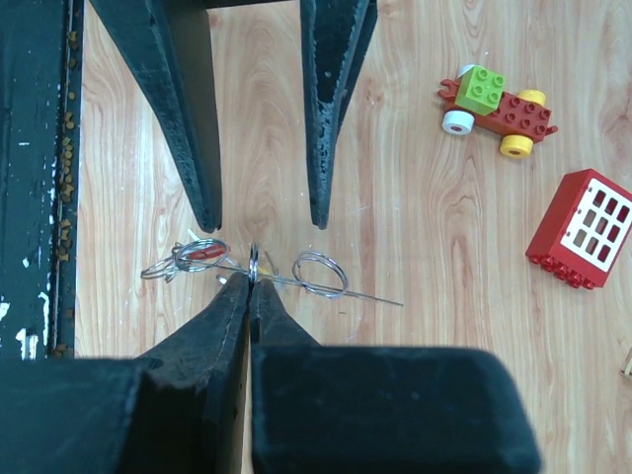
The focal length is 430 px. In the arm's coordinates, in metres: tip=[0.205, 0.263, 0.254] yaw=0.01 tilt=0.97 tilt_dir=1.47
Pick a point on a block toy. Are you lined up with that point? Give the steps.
Block toy: pixel (582, 232)
Going straight down, the gripper lands at: (221, 275)
Gap right in the picture ≈ 0.335 m
Gap up in the picture ≈ 0.039 m
Picture right, in the arm's axes = (cos(yaw), sin(yaw)) = (cos(0.01), sin(0.01)) = (1.000, 0.010)
Picture up, in the arm's axes = (-sin(yaw), cos(yaw)) = (-0.010, 1.000)
Move = gap right × picture right + gap up × picture up = 0.335 × (1.000, 0.010) + 0.039 × (-0.010, 1.000) = (0.335, 0.042) m
New position = tip + move = (0.205, 0.263) + (0.335, 0.042) = (0.540, 0.305) m
Length of the move = √(0.335² + 0.042²) = 0.338 m
Lined up (within 0.02 m)? 0.338 ≥ 0.02, so no
